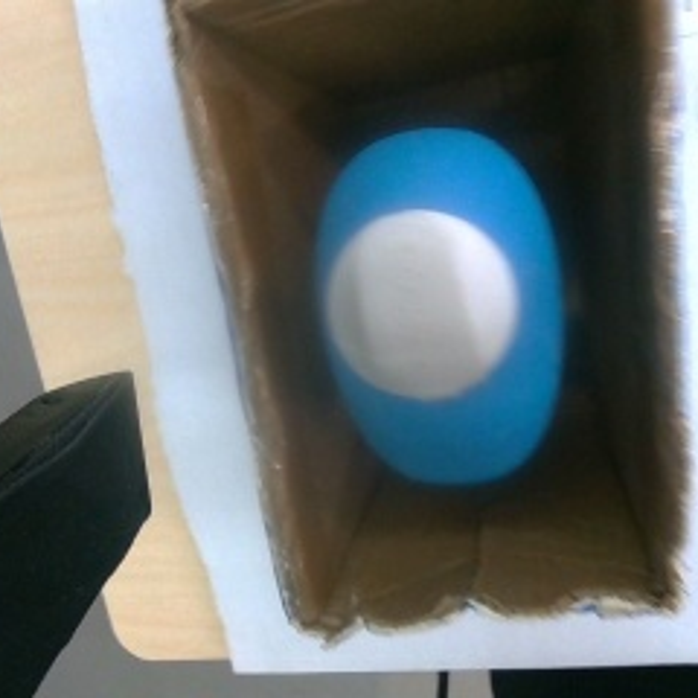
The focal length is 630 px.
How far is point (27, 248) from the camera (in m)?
0.355
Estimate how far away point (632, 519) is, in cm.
17.1
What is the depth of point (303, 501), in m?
0.169
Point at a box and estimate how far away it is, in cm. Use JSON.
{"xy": [312, 77], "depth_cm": 20.8}
